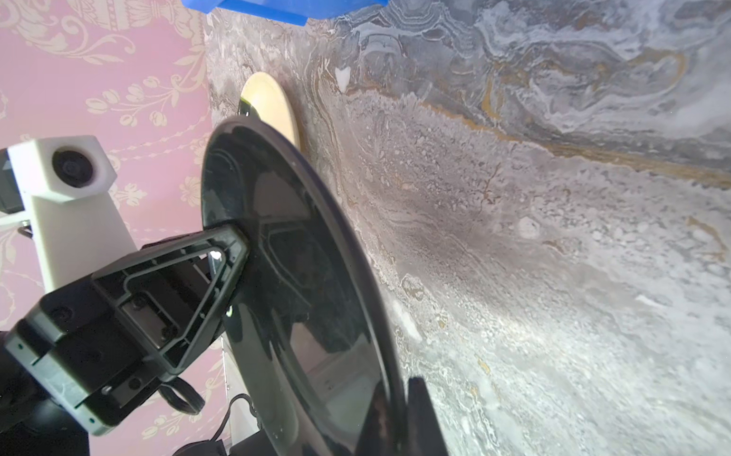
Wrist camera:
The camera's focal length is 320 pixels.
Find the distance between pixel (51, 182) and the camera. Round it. about 18 centimetres
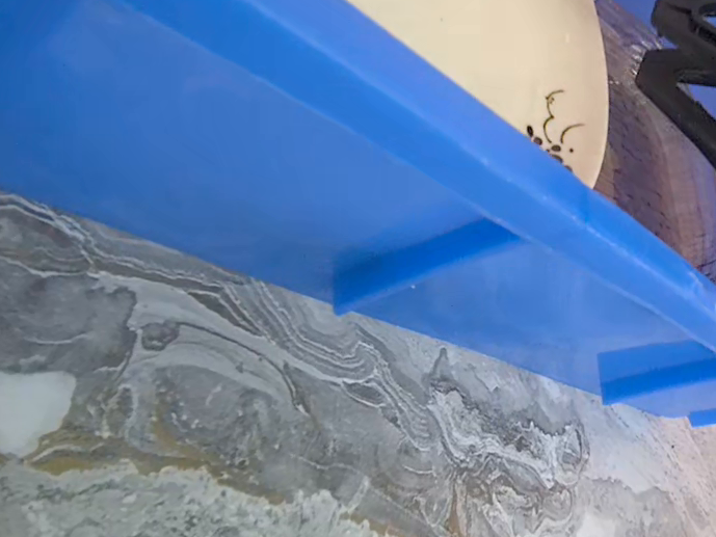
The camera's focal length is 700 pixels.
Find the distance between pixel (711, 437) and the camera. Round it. about 40 centimetres
